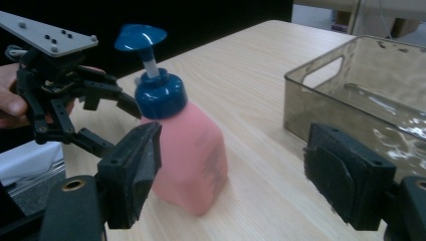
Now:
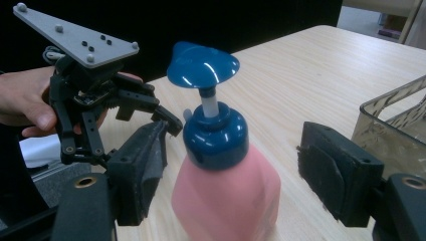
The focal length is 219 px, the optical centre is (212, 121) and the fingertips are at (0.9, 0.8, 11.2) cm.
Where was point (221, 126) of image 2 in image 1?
[162, 83]
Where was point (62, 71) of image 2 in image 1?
[28, 64]
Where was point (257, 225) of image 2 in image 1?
[202, 165]
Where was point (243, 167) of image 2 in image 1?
[184, 116]
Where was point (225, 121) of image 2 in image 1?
[164, 79]
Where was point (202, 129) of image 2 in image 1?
[147, 87]
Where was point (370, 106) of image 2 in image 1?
[294, 75]
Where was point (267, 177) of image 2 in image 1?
[206, 127]
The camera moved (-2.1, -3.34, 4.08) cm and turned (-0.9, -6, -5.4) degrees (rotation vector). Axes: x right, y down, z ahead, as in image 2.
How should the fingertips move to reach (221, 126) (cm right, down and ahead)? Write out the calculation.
Same point in image 1: (162, 83)
Lens distortion: small
With the camera's turn undone = (162, 83) rotated by (0.9, 6, 5.4) degrees = (189, 77)
Disparity in y = 77 - 126 = -49 px
Pixels from centre = 77 - 121 = -44 px
Depth = (focal length · move down - pixels from centre · move ahead) / disparity = (219 · (-3.34) - (-44) · 4.08) / (-49) = (-731.46 - (-179.52)) / (-49) = -551.94 / (-49) = 11.3 cm
Right of the camera = (x - centre x) · depth / focal length = (221 - 212) · 11.3 / 219 = 0.5 cm
Down from the camera = (y - centre y) · depth / focal length = (126 - 121) · 11.3 / 219 = 0.3 cm
Offset = (right, down, depth) - fingertips = (0.5, 0.3, 11.3) - (0.9, 0.8, 11.2) = (-0.4, -0.5, 0.1) cm
Is that point where the fingertips would close? yes
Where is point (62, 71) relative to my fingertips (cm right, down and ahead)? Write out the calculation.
Same point in image 1: (28, 64)
Lens distortion: small
With the camera's turn undone = (28, 64) rotated by (0.9, 6, 5.4) degrees = (69, 50)
Disparity in y = 50 - 71 = -21 px
Pixels from centre = 50 - 121 = -71 px
Depth = (focal length · move down - pixels from centre · move ahead) / disparity = (219 · (-3.34) - (-71) · 4.08) / (-21) = (-731.46 - (-289.68)) / (-21) = -441.78 / (-21) = 21.0 cm
Right of the camera = (x - centre x) · depth / focal length = (62 - 212) · 21.0 / 219 = -14.4 cm
Down from the camera = (y - centre y) · depth / focal length = (71 - 121) · 21.0 / 219 = -4.8 cm
Offset = (right, down, depth) - fingertips = (-14.4, -4.8, 21.0) - (0.9, 0.8, 11.2) = (-15.3, -5.6, 9.8) cm
Is that point where the fingertips would close? no
